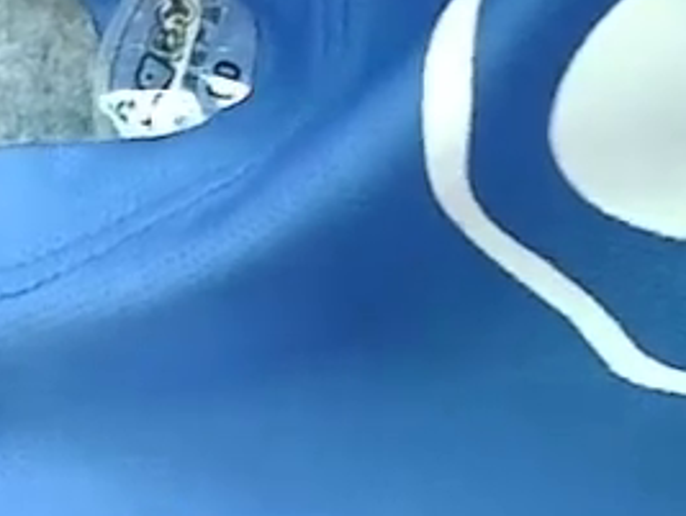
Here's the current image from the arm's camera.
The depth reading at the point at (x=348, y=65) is 6.0 inches.
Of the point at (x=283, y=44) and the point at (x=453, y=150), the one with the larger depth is the point at (x=283, y=44).
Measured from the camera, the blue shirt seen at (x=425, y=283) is 6.1 inches away.
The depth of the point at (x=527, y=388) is 6.4 inches.
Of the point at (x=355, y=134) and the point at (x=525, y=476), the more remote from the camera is the point at (x=525, y=476).
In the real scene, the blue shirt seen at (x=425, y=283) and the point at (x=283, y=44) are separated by 1.7 inches, point to point.
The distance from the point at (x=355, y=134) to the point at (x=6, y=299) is 2.2 inches.
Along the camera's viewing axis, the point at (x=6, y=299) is 6.3 inches out.
